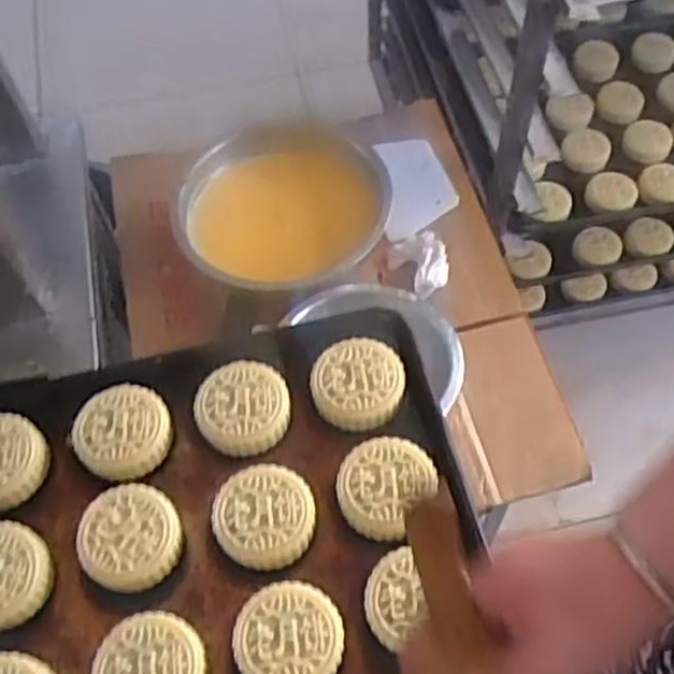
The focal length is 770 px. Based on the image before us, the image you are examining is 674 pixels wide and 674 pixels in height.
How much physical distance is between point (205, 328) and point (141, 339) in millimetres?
72

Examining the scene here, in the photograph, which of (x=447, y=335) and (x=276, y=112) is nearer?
(x=447, y=335)

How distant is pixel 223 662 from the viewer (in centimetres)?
51.5

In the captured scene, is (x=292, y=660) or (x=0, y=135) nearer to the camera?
(x=292, y=660)

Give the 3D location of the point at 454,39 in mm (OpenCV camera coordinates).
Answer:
(190, -479, 1270)

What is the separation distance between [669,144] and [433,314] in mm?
645

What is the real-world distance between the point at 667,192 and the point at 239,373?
2.689ft

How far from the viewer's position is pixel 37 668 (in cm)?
50.7

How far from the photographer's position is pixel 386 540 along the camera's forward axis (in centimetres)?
55.3

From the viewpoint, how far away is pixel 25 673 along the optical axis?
50.0 cm

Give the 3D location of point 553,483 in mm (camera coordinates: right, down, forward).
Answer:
(208, 141, 729)

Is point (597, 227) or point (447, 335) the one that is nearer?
point (447, 335)

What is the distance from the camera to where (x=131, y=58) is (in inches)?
92.39

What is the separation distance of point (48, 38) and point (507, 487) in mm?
1991

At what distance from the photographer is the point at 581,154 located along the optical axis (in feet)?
3.928

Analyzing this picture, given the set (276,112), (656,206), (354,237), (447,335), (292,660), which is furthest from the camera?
(276,112)

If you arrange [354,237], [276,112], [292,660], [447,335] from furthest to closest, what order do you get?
[276,112] > [354,237] > [447,335] > [292,660]

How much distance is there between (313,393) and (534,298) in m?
0.729

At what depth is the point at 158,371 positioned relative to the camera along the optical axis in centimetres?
61.9

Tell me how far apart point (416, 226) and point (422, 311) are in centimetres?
17.1

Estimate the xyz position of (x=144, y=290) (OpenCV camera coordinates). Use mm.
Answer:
(-210, -50, 851)

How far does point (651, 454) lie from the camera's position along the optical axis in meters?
1.461

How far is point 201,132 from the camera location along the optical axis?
192.2cm
